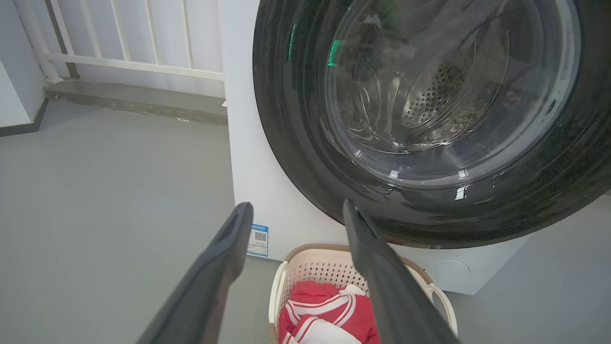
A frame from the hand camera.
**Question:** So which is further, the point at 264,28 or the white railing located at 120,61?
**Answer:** The white railing located at 120,61

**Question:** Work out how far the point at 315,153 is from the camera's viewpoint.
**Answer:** Approximately 14.6 in

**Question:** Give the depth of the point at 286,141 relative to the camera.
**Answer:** Approximately 14.1 in

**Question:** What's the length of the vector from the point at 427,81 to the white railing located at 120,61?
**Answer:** Approximately 54.9 in

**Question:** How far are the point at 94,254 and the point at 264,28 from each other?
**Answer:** Approximately 25.3 in

